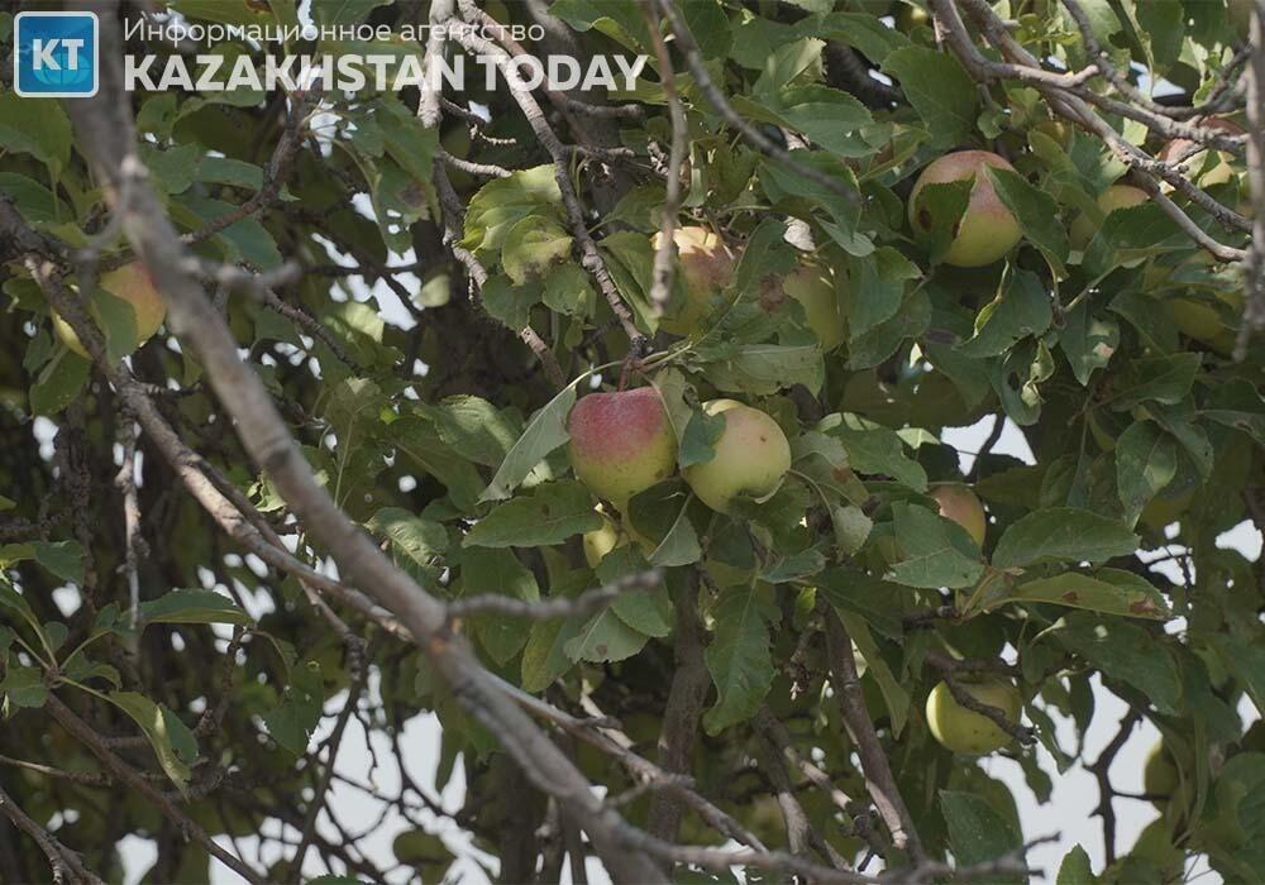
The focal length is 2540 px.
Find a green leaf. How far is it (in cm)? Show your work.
Location: (1096, 593)
Opposite edges: (989, 603), (1163, 598)
Size in the image = √((1163 - 989)² + (603 - 598)²) = 174 px
Real size ≈ 9.7 cm
Distance from the camera = focal length · real size / size in the image = 2540 · 9.7 / 174 = 141.6 cm
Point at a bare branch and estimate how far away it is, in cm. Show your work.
Location: (868, 738)
Opposite edges: (820, 602), (916, 865)
Size in the image = √((916 - 820)² + (865 - 602)²) = 280 px
Real size ≈ 16.4 cm
Distance from the camera = focal length · real size / size in the image = 2540 · 16.4 / 280 = 148.8 cm
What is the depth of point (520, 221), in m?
1.338
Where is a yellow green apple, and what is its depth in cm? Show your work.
Location: (621, 443)
Opposite edges: (616, 506), (626, 391)
Size in the image = √((626 - 616)² + (506 - 391)²) = 115 px
Real size ≈ 5.9 cm
Distance from the camera = focal length · real size / size in the image = 2540 · 5.9 / 115 = 130.3 cm
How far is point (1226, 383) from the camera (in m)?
1.522
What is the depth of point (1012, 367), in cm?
147.7
